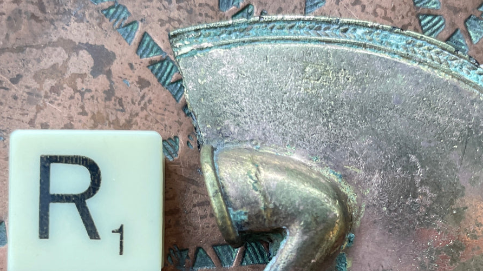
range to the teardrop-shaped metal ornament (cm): 11.6
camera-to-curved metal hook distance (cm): 11.0
